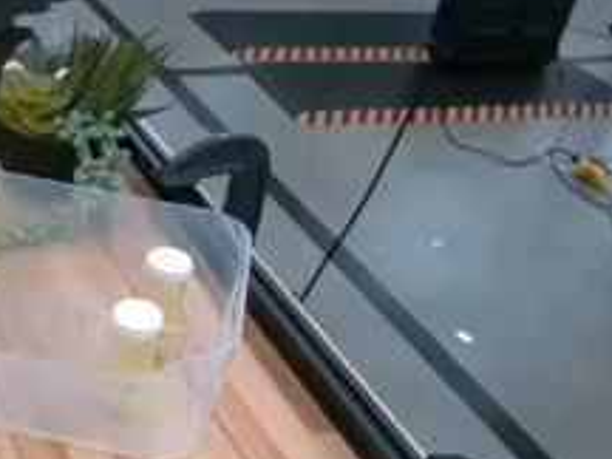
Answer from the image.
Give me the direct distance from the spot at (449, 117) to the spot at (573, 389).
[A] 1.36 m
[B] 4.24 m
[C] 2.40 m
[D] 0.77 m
[A] 1.36 m
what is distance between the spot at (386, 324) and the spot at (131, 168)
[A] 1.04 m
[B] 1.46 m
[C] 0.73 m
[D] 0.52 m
[B] 1.46 m
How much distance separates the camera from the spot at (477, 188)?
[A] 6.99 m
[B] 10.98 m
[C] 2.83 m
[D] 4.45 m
[C] 2.83 m
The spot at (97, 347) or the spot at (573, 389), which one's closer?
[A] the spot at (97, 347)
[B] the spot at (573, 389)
[A] the spot at (97, 347)
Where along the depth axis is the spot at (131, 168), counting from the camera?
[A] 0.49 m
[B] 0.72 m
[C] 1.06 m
[B] 0.72 m
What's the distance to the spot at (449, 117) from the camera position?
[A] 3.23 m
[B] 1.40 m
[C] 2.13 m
[A] 3.23 m
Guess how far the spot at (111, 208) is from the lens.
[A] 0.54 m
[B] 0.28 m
[A] 0.54 m
